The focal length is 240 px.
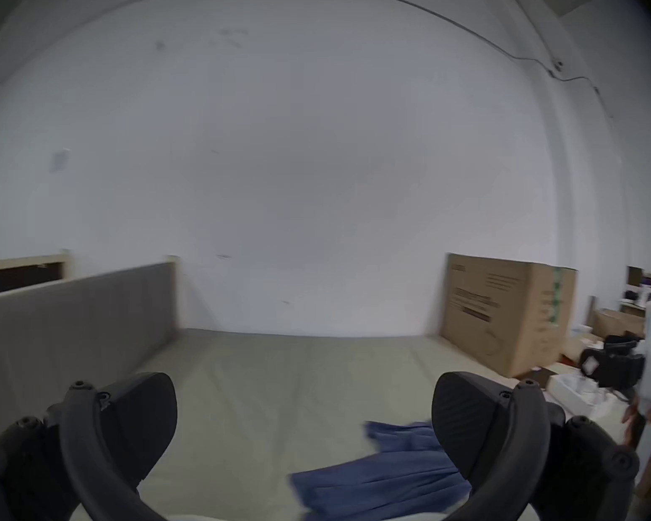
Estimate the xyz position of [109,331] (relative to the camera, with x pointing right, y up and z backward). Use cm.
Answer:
(-57.6, -19.2, -44.2)

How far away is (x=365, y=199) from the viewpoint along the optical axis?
46.70 inches

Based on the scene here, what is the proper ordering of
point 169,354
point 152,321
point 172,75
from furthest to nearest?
point 172,75 → point 169,354 → point 152,321

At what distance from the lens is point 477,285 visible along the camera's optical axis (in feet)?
3.860

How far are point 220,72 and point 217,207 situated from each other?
868 mm

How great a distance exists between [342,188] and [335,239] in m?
0.260

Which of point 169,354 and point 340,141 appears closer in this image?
point 169,354

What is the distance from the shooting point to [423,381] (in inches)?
29.61

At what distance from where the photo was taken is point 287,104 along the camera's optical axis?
1.106m

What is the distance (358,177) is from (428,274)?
641 mm

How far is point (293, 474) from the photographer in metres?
0.353

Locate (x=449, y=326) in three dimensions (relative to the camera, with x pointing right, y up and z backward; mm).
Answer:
(744, -386, -1275)

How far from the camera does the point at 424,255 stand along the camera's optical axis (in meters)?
1.235

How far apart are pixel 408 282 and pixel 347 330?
411 mm

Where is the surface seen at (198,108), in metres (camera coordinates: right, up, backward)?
(-0.707, 0.883, -1.056)

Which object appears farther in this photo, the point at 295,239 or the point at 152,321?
the point at 295,239

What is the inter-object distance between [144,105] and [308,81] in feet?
3.462

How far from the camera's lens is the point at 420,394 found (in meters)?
0.673

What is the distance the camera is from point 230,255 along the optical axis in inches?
45.46

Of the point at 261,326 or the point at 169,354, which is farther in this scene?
the point at 261,326

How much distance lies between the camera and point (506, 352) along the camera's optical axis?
873mm

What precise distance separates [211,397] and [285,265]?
73.1 cm

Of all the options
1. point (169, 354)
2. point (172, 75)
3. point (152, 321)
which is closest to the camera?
point (152, 321)
